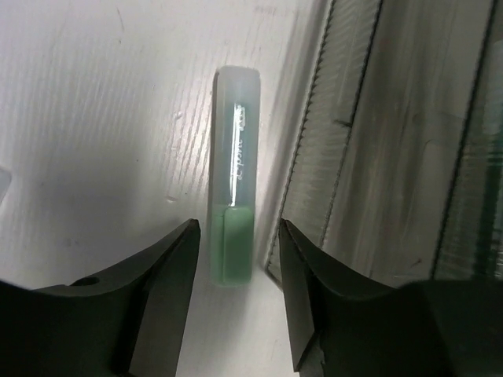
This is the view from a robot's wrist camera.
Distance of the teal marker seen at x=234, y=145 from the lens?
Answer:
Around 174mm.
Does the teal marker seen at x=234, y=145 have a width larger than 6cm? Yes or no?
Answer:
No.
